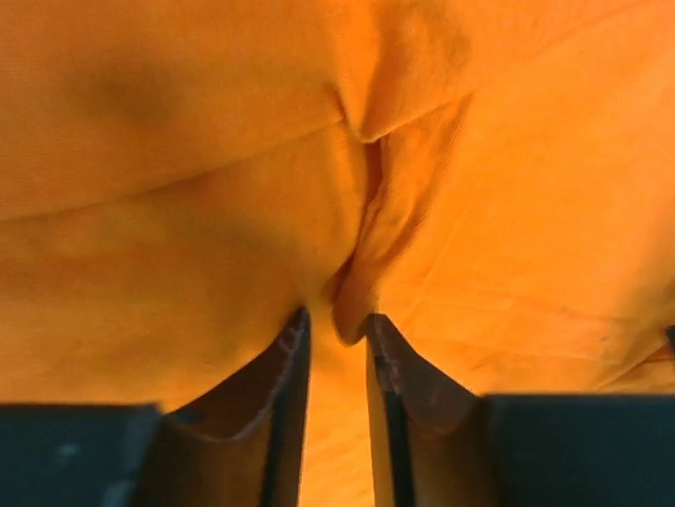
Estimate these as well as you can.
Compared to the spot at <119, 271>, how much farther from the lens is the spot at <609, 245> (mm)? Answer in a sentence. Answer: Depth-wise, the spot at <609, 245> exceeds the spot at <119, 271> by 76 mm.
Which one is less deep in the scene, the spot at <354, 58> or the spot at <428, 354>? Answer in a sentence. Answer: In the comparison between the spot at <354, 58> and the spot at <428, 354>, the closer to the camera is the spot at <354, 58>.
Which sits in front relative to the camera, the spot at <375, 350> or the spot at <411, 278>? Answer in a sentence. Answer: Out of the spot at <375, 350> and the spot at <411, 278>, closest to the camera is the spot at <375, 350>.
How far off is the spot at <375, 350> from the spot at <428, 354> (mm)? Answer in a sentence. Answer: The 3D distance between the spot at <428, 354> and the spot at <375, 350> comes to 69 mm.
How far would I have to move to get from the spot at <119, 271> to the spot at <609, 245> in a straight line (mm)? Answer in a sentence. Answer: The 3D distance between the spot at <119, 271> and the spot at <609, 245> comes to 172 mm.
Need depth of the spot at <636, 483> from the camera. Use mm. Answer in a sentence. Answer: From where the picture was taken, the spot at <636, 483> is about 30 mm away.
